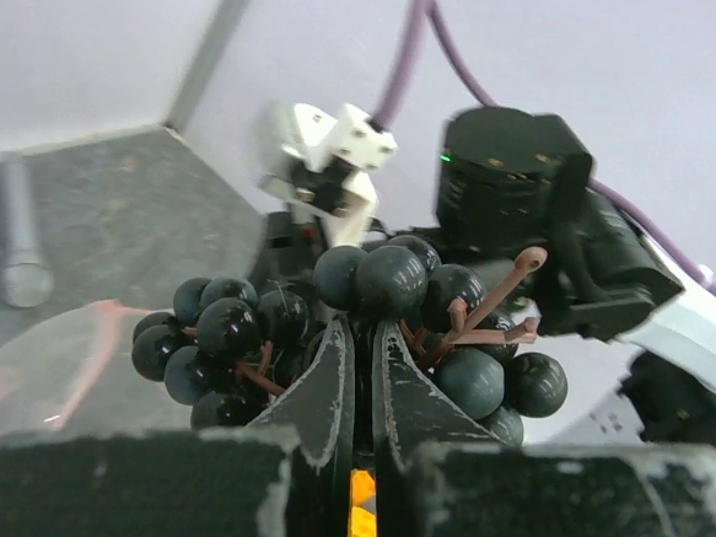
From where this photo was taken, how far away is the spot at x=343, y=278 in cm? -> 14.2 cm
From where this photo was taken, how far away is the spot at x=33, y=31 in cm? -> 62.5 cm
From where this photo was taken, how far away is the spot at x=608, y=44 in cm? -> 65.0 cm
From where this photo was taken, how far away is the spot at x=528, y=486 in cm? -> 3.1 cm
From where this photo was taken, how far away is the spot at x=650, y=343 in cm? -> 35.3 cm
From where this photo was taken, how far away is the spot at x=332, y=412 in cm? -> 8.2 cm
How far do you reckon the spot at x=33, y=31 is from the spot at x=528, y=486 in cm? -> 76.8 cm
